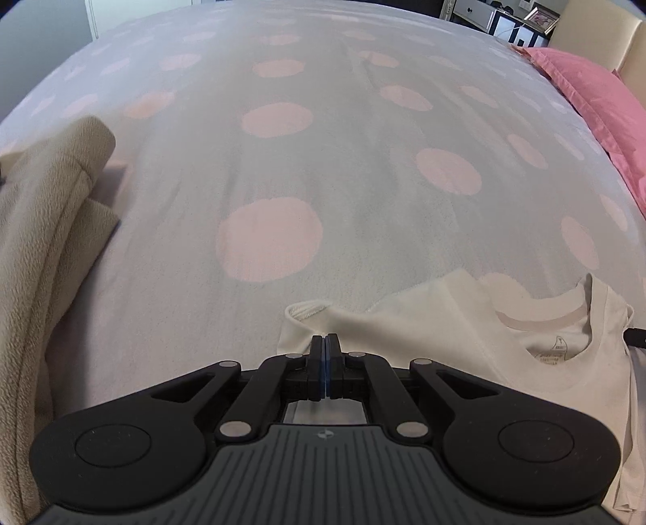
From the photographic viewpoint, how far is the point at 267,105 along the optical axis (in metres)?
0.286

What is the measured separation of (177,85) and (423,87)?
1.125 ft

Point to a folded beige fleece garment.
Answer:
(45, 226)

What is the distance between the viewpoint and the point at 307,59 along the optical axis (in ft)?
1.202

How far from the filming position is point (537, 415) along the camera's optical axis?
0.176ft

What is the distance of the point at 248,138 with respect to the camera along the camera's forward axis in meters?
0.253

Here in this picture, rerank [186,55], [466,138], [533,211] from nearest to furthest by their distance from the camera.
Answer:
[533,211]
[466,138]
[186,55]

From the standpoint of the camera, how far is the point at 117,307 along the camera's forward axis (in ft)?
0.522

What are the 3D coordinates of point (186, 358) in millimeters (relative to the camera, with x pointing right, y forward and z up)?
(-77, 151, -51)

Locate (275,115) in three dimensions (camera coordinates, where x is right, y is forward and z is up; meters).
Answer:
(-0.050, 0.276, 0.155)

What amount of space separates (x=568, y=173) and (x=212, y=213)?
46.9cm

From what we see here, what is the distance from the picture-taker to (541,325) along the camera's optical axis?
176 mm

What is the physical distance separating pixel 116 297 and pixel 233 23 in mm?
661

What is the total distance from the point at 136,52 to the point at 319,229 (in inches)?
23.89

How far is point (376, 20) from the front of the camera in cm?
58.5

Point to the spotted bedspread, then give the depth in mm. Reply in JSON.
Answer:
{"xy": [323, 170], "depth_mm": 238}

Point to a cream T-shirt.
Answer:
(464, 323)

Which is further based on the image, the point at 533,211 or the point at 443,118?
the point at 443,118

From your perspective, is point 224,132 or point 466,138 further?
point 466,138

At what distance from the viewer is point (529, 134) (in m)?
0.354
